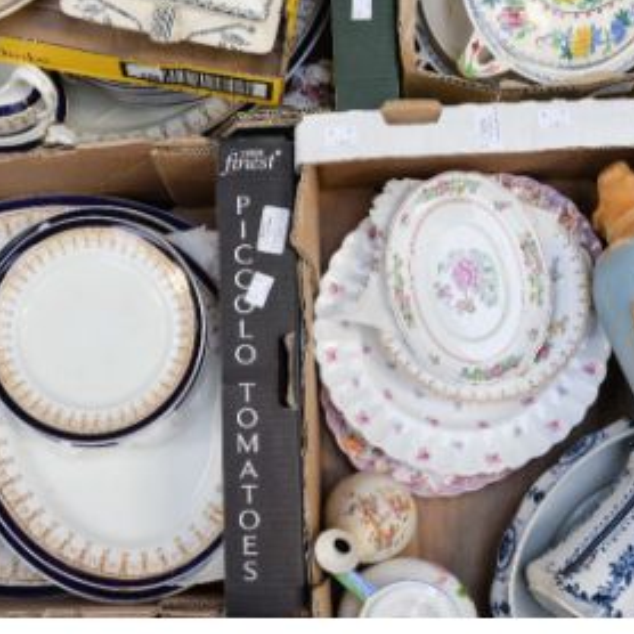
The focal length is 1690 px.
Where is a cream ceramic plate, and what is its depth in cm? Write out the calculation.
Position in the image: (425, 411)
Endpoints: (315, 329), (557, 441)
Apparent size = √((557 - 315)² + (441 - 329)²) = 267 px
True size ≈ 20.0 cm
Distance = focal length · true size / apparent size = 1690 · 20.0 / 267 = 126.6 cm
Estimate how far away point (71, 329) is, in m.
1.297
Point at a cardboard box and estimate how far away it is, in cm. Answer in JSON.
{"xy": [39, 17], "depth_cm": 130.6}
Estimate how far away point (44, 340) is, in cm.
128.7
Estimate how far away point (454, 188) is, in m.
1.272
